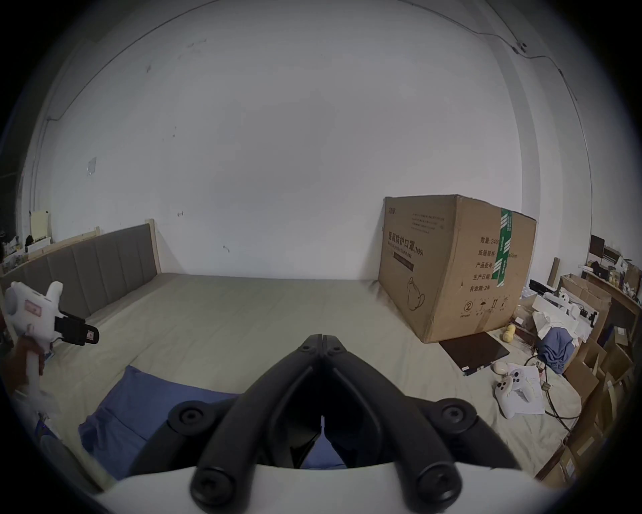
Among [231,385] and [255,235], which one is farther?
[255,235]

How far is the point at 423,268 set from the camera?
2.010 feet

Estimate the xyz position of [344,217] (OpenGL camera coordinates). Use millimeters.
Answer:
(130, 222, -1033)

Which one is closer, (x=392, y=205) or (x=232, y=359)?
(x=232, y=359)

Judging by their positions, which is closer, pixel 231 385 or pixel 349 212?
pixel 231 385

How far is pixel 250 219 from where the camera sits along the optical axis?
39.97 inches

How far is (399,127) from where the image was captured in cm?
88.4

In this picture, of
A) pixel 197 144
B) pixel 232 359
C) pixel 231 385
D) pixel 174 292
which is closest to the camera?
pixel 231 385

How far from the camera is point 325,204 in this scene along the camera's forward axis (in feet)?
3.317

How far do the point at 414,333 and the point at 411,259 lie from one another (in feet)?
0.941

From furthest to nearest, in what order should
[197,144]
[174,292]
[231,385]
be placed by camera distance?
[197,144]
[174,292]
[231,385]

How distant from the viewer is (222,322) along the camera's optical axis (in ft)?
2.043

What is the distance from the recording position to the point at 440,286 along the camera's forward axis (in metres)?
0.508

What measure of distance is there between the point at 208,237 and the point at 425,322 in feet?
3.923

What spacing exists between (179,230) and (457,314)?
59.45 inches

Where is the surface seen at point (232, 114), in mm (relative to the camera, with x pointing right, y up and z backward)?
(-518, 839, -834)

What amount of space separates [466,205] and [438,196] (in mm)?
108

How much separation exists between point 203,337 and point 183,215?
848mm

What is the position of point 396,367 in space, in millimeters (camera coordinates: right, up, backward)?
(215, -312, -456)

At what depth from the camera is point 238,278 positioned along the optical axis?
1038 mm

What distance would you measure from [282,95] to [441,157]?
1.034 metres

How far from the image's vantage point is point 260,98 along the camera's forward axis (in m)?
0.815

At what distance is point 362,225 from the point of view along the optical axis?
104.9cm
